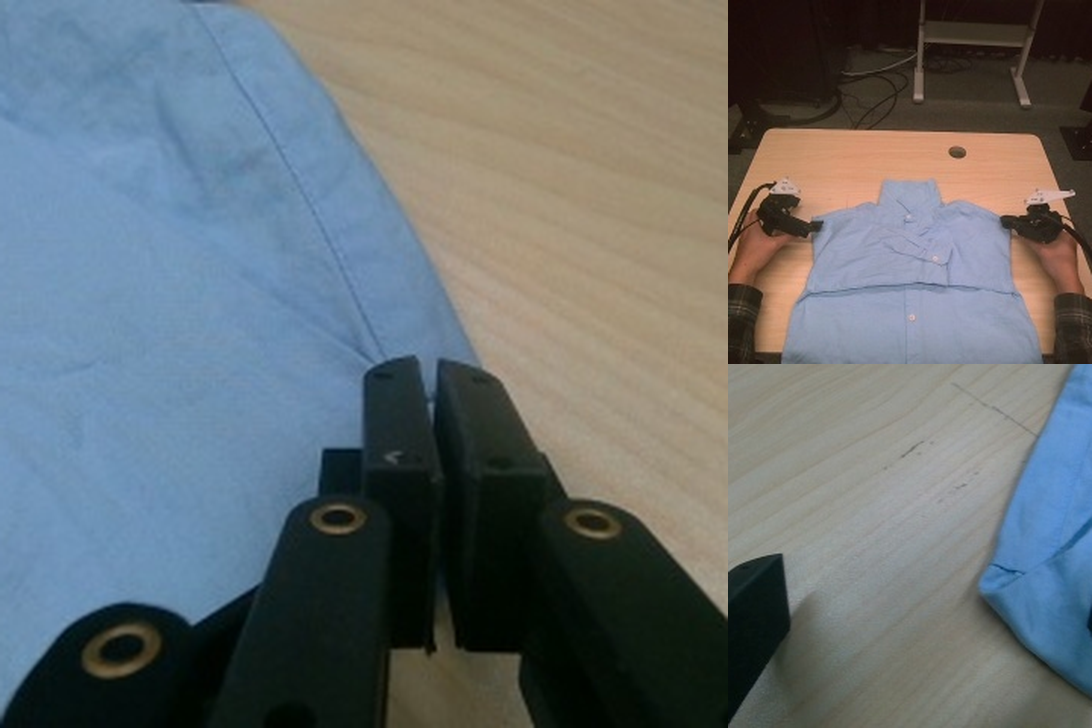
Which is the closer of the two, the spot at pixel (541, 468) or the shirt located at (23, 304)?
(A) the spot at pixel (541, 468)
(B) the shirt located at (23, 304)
(A)
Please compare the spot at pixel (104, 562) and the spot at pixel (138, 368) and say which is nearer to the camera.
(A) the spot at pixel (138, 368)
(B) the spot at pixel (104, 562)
(B)
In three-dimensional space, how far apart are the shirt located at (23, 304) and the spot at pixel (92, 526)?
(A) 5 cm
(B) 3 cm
(A)
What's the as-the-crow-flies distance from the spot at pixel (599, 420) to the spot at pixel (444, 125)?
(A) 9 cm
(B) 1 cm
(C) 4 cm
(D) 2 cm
(A)
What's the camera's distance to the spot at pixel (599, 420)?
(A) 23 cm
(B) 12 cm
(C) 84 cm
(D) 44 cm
(B)
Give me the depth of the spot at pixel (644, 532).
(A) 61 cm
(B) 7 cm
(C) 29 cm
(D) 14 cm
(B)
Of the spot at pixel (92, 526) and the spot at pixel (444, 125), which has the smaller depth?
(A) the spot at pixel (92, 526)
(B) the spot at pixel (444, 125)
(A)
